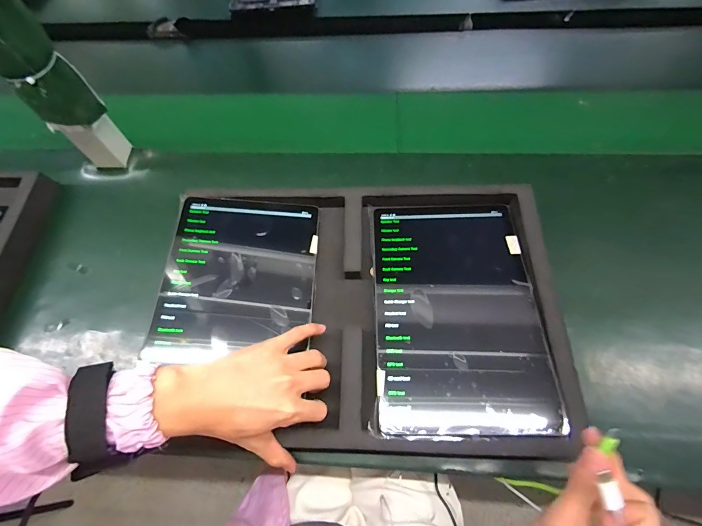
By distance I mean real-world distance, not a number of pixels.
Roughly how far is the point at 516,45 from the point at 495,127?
0.747 ft

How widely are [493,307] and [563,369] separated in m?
0.082

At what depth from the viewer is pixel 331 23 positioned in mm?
651

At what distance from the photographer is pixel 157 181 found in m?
0.473

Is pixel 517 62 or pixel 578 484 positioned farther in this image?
pixel 517 62

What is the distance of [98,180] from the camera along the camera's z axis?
0.470m

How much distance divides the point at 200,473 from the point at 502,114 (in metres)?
1.163

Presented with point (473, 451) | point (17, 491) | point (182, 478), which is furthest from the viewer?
point (182, 478)

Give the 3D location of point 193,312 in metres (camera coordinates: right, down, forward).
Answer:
(-0.170, 0.053, 0.359)

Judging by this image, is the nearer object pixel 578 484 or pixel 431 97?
pixel 578 484

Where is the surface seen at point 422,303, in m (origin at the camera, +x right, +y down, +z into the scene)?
(0.077, 0.043, 0.357)

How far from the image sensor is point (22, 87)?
0.358 metres

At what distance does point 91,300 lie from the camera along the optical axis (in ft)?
1.366

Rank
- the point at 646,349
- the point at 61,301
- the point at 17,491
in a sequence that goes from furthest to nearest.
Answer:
the point at 61,301
the point at 646,349
the point at 17,491

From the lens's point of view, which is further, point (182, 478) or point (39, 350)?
point (182, 478)

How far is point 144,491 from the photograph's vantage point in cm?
95.2

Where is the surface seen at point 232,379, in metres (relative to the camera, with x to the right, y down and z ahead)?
(-0.094, 0.093, 0.267)

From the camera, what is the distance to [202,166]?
19.08 inches

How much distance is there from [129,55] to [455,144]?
62.7 centimetres

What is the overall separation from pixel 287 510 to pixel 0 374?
0.366 m

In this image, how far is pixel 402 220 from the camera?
412mm

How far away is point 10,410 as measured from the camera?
7.83 inches

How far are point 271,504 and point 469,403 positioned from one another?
1.092 ft
